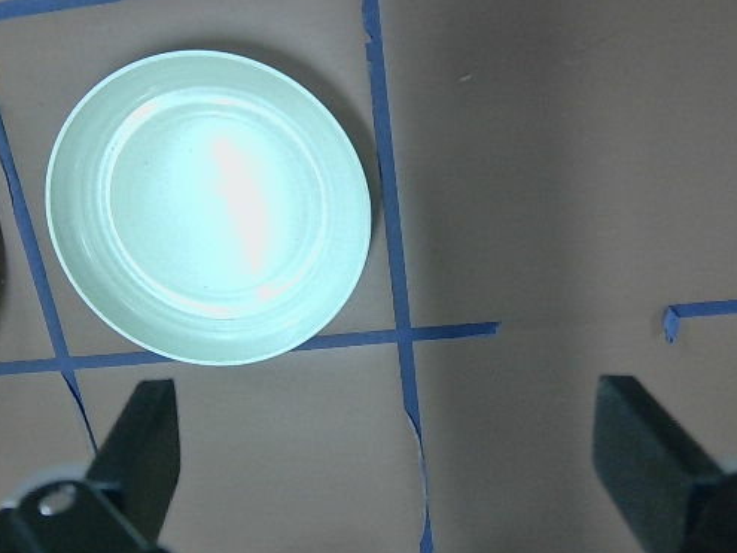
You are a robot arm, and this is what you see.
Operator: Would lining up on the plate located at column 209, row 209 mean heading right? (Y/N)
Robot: N
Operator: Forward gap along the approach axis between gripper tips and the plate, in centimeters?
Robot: 27.6
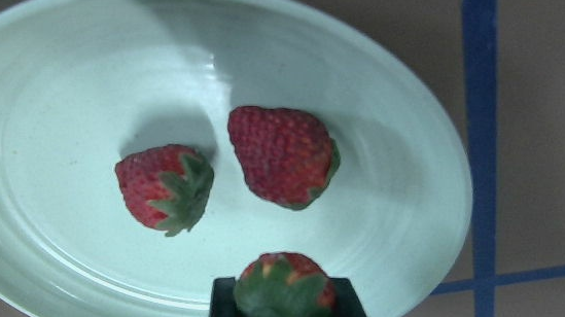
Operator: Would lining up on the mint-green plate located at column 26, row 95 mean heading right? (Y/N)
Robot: N
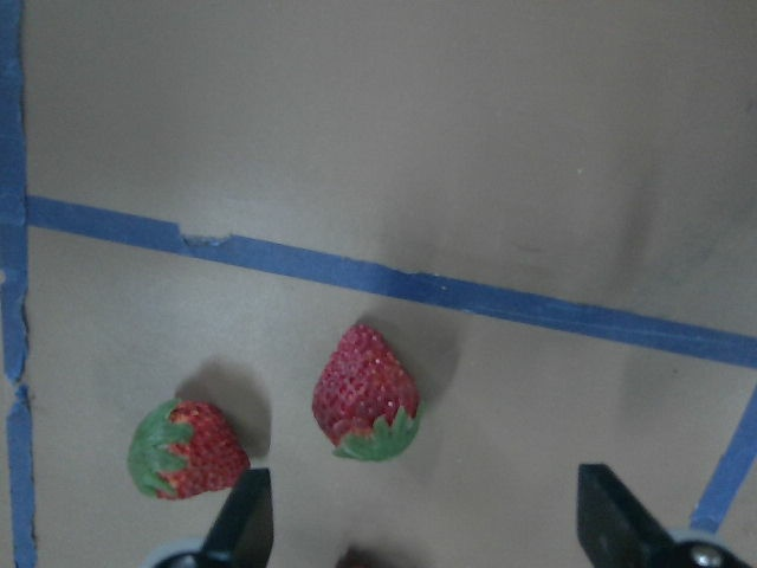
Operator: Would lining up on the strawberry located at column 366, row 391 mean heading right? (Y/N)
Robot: N
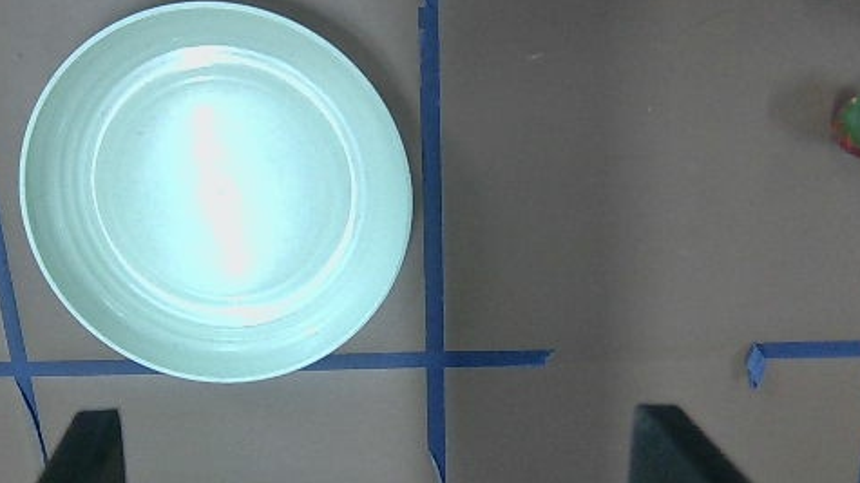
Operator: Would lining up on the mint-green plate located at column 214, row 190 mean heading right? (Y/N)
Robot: N
